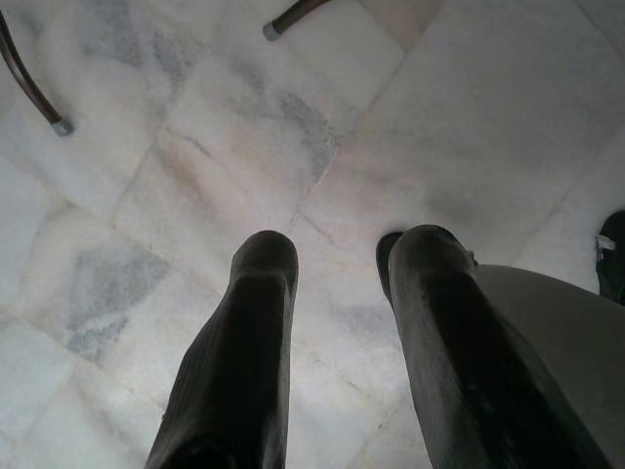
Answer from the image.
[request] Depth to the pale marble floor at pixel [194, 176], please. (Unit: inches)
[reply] 23.9 inches
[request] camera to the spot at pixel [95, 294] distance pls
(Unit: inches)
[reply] 25.4 inches
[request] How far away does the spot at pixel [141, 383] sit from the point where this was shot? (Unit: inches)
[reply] 25.5 inches
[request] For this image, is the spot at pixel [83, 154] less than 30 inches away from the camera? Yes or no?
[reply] Yes
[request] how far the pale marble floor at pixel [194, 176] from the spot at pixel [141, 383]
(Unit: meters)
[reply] 0.349 meters
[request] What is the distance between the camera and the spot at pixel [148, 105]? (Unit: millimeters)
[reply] 608 millimeters
